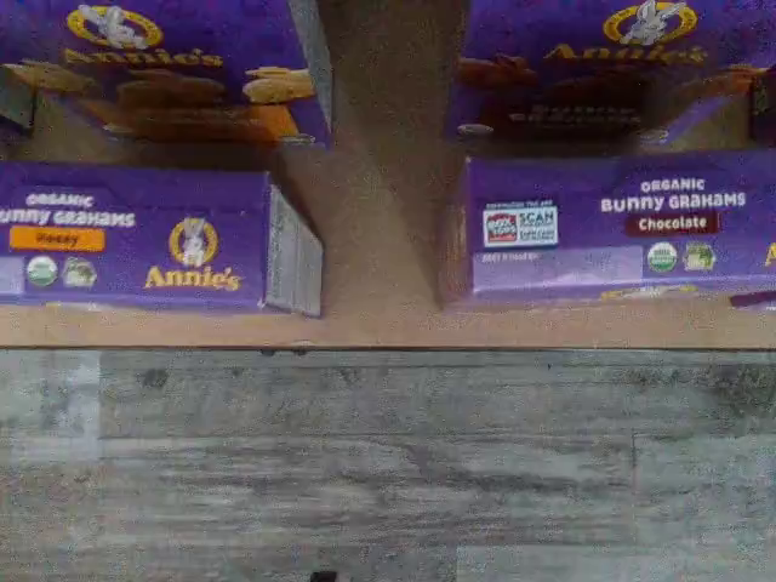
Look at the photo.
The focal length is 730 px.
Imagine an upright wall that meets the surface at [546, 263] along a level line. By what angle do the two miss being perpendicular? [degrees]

11

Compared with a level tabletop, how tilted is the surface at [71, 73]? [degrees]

89

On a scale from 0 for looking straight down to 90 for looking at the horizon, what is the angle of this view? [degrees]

3

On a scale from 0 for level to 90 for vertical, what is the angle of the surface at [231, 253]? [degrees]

2

